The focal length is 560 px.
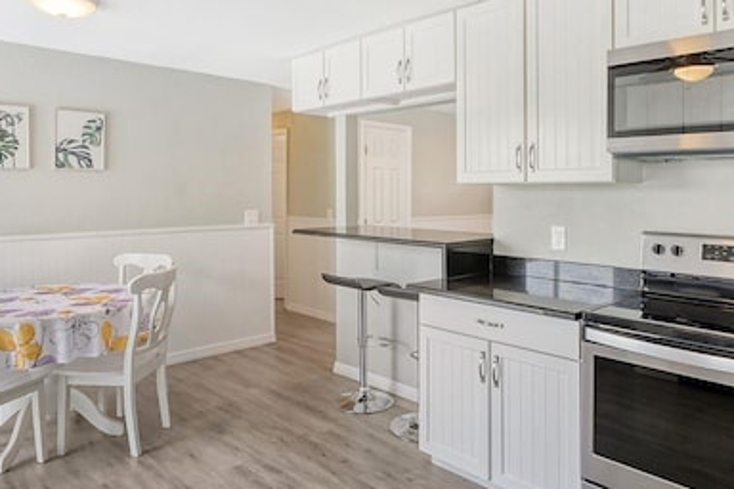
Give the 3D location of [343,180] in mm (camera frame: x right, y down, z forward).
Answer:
(-205, -564, 4809)

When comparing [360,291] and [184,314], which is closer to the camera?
[360,291]

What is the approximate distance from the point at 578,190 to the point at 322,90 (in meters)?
1.86

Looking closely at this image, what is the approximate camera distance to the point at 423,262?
11.8 ft

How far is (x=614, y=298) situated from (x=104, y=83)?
377 cm

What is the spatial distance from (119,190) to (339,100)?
1.89 m

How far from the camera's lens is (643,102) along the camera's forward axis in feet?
7.29

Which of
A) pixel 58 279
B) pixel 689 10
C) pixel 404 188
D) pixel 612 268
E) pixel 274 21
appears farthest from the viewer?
pixel 404 188

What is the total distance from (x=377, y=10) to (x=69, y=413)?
2930 mm

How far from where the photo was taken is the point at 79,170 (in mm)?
4094

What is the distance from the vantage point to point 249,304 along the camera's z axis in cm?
499

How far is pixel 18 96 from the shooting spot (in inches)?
150

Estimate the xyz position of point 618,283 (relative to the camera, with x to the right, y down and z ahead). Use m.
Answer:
(1.20, 0.18, 2.72)

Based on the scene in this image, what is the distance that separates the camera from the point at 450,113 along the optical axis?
6.17 m

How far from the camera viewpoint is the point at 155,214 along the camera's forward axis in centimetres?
449

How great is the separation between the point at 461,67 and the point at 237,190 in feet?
8.58

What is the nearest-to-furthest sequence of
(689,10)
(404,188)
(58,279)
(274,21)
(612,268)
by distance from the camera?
(689,10), (612,268), (274,21), (58,279), (404,188)

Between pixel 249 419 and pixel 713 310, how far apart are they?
2.57 meters

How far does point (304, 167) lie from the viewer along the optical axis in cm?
636

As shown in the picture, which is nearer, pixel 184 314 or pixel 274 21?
pixel 274 21

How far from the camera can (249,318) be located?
16.4ft

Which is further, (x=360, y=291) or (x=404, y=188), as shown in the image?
(x=404, y=188)

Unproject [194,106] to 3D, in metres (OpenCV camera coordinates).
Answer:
(-1.45, -1.17, 4.62)
